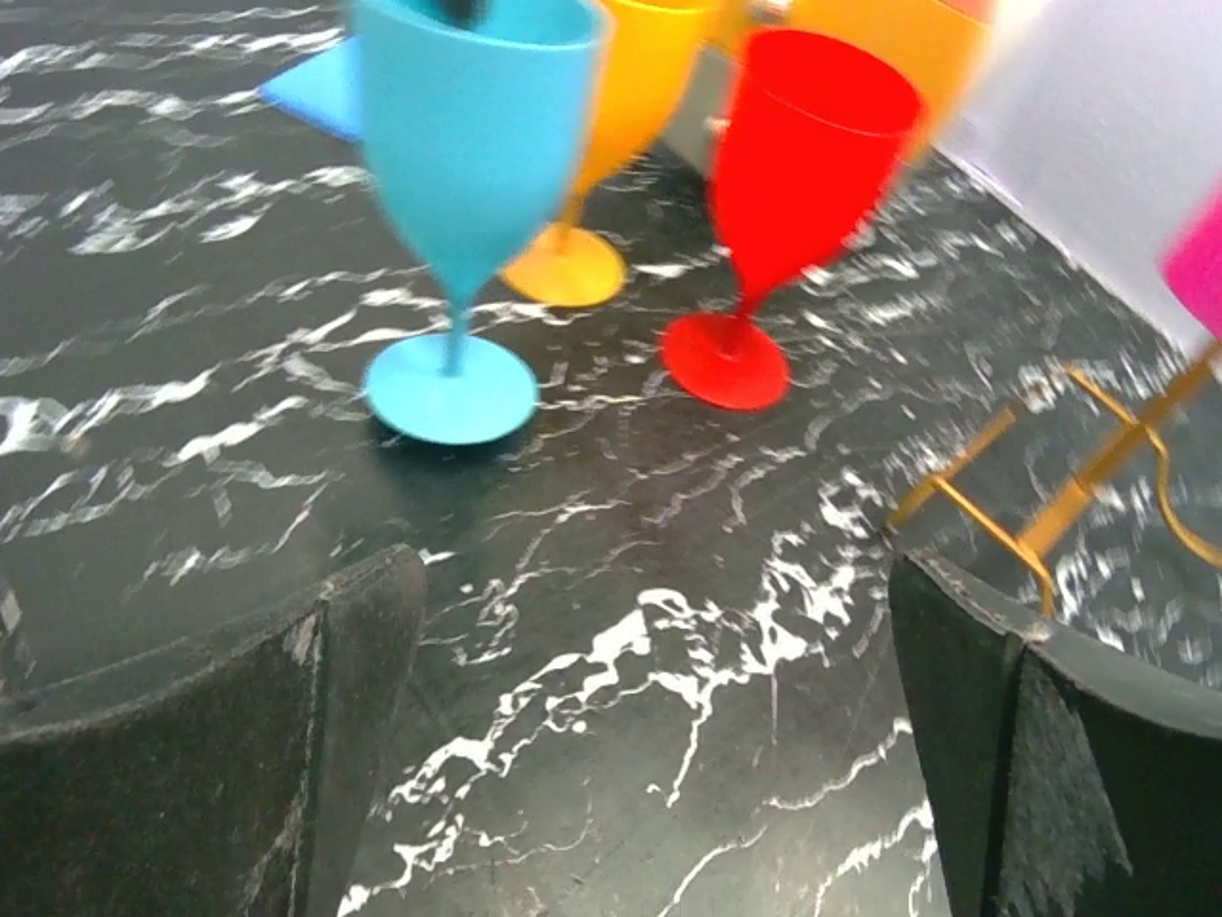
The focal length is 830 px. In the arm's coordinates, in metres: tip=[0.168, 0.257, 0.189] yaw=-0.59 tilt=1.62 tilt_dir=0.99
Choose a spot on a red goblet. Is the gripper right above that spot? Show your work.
Red goblet: at (848, 104)
Spot straight below the gripper: (529, 869)
Error right in the image ≈ 0.090 m
Error up in the image ≈ 0.291 m
Image right, in the arm's axes = (cos(yaw), sin(yaw)) = (cos(-0.59), sin(-0.59)) = (0.831, -0.556)
Image up, in the arm's axes = (-sin(yaw), cos(yaw)) = (0.556, 0.831)
Move = error right × image right + error up × image up = 0.090 × (0.831, -0.556) + 0.291 × (0.556, 0.831) = (0.237, 0.192) m
New position = tip + move = (0.168, 0.257) + (0.237, 0.192) = (0.405, 0.449) m
Length of the move = √(0.237² + 0.192²) = 0.305 m
Lined up (within 0.02 m)? 0.305 ≥ 0.02, so no
